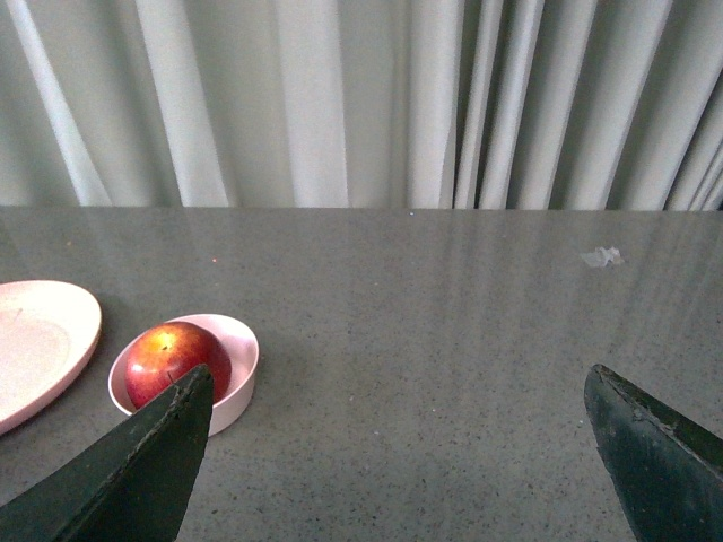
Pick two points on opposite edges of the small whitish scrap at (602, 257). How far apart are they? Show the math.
Actual span ~ 5.3 cm
Endpoints: (582, 257), (621, 257)
Span in the image = 621 - 582 = 39 px
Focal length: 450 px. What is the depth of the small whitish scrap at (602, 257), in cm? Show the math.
Depth = focal length * actual span / span in the image = 450 * 5.3 / 39 = 61.2 cm
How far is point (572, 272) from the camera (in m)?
0.56
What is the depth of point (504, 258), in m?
0.59
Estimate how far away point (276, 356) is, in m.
0.44
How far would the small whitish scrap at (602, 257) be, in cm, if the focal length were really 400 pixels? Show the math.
Depth = focal length * actual span / span in the image = 400 * 5.3 / 39 = 54.4 cm
